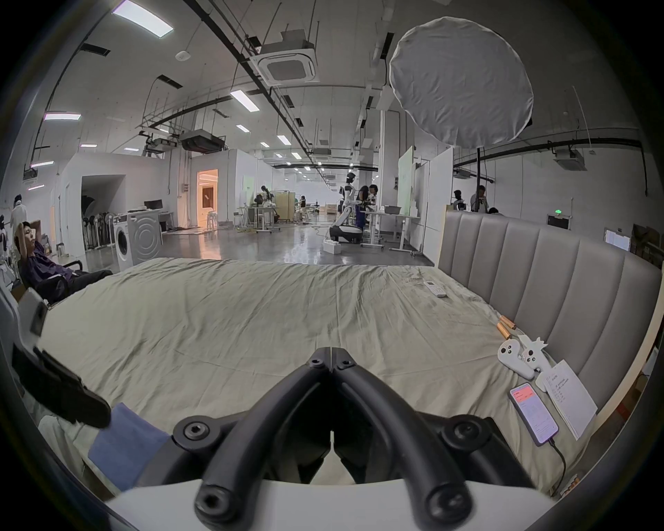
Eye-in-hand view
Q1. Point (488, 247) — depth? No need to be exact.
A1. 0.6 m.

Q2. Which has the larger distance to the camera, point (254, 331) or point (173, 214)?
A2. Point (173, 214).

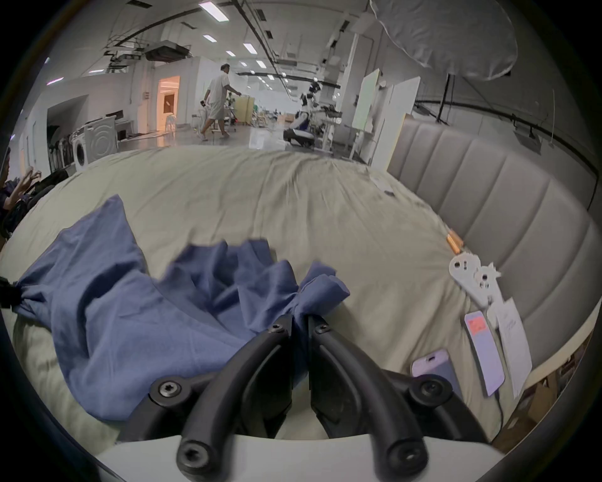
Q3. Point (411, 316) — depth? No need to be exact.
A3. 0.2 m.

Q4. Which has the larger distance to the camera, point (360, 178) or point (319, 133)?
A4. Point (319, 133).

